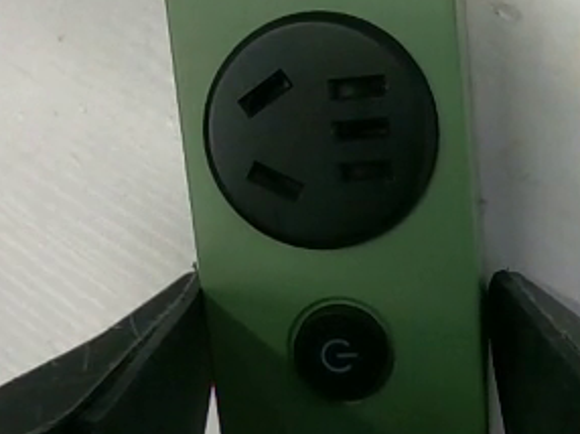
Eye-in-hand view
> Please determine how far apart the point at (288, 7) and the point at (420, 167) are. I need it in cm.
3.2 cm.
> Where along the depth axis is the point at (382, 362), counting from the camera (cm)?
13.1 cm.
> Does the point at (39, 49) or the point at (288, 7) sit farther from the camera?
The point at (39, 49).
